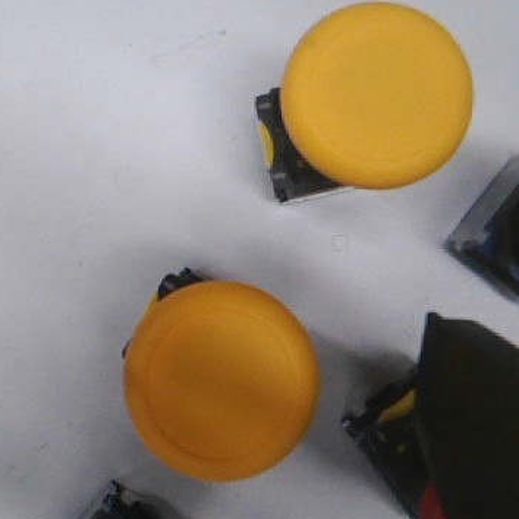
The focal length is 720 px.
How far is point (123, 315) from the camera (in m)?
0.217
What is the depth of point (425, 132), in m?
0.146
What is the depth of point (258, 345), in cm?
14.2
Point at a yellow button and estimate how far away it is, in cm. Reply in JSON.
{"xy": [376, 88], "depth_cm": 14.7}
